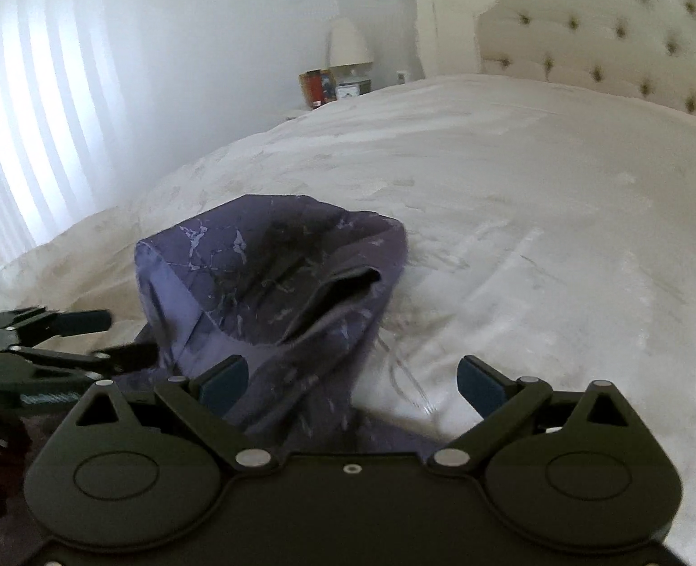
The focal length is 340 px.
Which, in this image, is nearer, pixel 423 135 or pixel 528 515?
pixel 528 515

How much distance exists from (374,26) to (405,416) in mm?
1473

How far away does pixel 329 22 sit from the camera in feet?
3.861

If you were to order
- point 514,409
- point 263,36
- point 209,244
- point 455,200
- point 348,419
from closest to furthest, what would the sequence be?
point 514,409 → point 348,419 → point 209,244 → point 455,200 → point 263,36

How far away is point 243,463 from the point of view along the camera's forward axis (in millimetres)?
55

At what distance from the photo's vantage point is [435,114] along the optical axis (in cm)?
57.8

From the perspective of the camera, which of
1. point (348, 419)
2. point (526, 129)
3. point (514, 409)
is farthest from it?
point (526, 129)

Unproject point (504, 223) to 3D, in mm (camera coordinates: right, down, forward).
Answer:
(151, -58, 299)

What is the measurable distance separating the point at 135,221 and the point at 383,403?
48.4cm

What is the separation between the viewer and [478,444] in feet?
0.197

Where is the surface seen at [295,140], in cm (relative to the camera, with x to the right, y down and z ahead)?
(-10.1, -27.0, 59.7)

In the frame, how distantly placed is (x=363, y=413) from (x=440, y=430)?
0.045 metres

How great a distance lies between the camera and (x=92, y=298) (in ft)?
1.047

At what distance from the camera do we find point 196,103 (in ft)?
3.567

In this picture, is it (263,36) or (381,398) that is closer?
(381,398)

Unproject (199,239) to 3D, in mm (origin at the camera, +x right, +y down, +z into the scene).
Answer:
(-112, -33, 235)

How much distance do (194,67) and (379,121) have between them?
91.8cm

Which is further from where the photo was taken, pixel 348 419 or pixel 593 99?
pixel 593 99

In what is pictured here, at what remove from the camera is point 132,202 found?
1.741ft

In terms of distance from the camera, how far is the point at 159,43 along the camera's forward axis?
857 millimetres

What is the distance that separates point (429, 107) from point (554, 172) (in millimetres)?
364

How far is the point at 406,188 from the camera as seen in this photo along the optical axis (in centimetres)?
38.0

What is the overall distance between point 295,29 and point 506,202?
1335 mm
